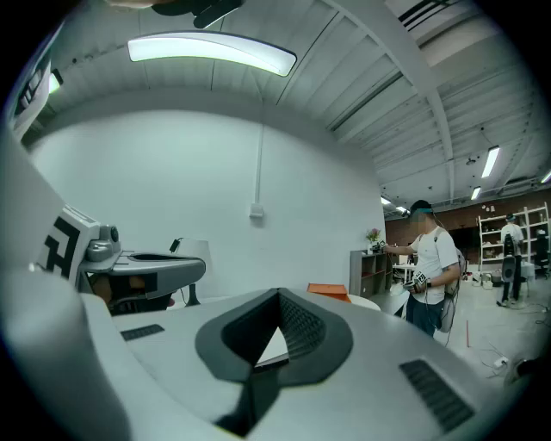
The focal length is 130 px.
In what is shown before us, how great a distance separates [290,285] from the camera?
947 millimetres

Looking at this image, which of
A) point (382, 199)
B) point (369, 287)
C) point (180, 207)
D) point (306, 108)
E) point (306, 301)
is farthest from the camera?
point (382, 199)

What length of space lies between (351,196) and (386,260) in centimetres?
94.4

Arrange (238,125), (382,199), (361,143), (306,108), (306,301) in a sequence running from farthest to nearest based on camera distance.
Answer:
1. (382,199)
2. (361,143)
3. (306,108)
4. (238,125)
5. (306,301)

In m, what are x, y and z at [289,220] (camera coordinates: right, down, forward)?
(0.094, -0.025, 1.020)

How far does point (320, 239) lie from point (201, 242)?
935 mm

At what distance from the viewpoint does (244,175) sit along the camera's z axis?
92.2cm

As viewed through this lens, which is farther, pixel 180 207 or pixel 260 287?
pixel 260 287

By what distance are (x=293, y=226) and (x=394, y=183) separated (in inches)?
129.15

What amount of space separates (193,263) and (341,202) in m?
1.436

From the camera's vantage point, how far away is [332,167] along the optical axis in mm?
1341

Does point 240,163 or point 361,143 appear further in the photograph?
point 361,143

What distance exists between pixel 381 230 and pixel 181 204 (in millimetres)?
2377

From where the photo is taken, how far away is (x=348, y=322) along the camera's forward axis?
0.054 meters

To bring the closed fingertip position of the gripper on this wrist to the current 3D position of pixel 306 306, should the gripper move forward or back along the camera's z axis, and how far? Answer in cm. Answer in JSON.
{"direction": "back", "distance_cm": 3.1}

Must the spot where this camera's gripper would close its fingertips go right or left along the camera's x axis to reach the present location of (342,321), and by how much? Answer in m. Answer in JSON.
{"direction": "right", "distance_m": 0.042}

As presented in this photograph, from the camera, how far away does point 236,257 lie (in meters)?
0.822

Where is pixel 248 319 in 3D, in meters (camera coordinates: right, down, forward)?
(-0.018, 0.060, 0.069)

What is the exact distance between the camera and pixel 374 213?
5.248 feet

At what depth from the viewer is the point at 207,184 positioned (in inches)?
31.81

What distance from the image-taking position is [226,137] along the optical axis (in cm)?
90.0

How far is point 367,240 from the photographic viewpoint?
4.690 ft

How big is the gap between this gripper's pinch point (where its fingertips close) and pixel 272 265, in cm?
84.5

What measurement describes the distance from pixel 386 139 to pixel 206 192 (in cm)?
245.1

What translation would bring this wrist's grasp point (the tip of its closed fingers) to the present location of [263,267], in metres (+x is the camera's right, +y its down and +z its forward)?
(-0.092, 0.259, 0.779)

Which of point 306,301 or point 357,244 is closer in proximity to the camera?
point 306,301

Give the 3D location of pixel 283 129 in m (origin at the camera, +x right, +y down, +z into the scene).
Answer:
(0.059, -0.947, 1.142)
